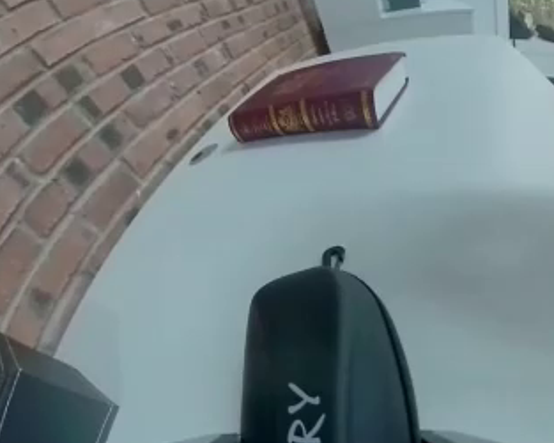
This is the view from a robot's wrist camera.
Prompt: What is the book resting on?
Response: A white table

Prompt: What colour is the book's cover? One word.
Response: Maroon

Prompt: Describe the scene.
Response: A thick dark red book with gold decoration on its spine lies on a white table beside a brick wall. In the foreground is a black, rounded object with white lettering, and a dark box-like object is at the lower left.

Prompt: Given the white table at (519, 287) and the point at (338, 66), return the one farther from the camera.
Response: point at (338, 66)

